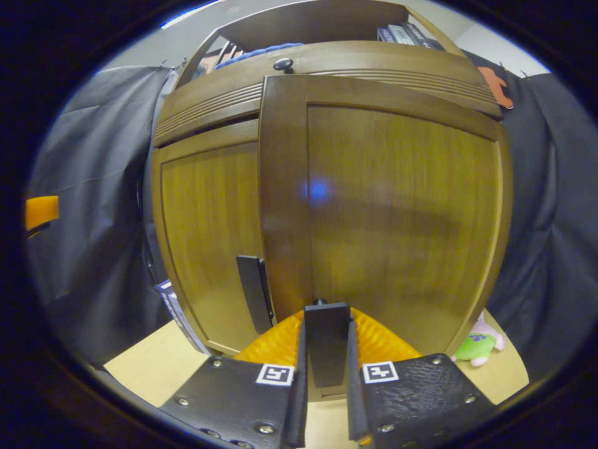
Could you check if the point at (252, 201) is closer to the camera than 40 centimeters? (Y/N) Y
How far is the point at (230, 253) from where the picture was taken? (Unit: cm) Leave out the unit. 25.3
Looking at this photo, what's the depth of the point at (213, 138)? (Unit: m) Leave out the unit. 0.222
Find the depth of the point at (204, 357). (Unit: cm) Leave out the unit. 40.1
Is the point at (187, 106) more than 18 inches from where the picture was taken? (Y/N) N
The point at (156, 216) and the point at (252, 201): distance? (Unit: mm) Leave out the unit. 210
